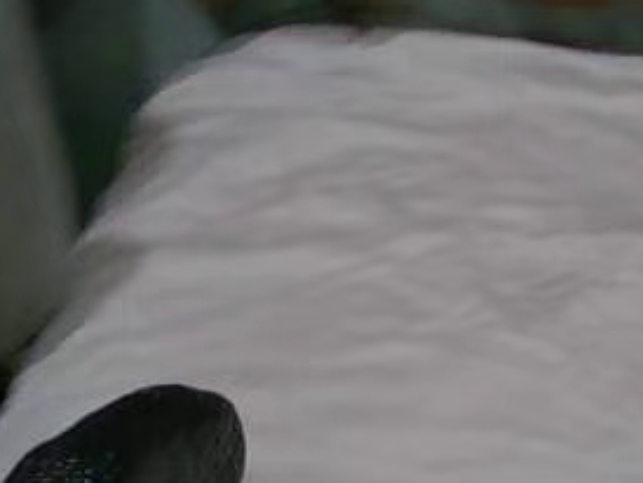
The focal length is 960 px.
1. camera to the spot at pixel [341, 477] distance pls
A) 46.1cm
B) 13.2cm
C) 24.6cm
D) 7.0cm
A)
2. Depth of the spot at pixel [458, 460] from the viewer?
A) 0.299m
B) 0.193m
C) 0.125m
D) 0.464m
D)
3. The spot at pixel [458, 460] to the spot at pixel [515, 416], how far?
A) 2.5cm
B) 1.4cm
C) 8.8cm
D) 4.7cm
D)
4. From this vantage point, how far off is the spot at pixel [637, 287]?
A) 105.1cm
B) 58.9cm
B)
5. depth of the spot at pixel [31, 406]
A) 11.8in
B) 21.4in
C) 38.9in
B)
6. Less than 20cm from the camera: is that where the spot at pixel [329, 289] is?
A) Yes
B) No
B)
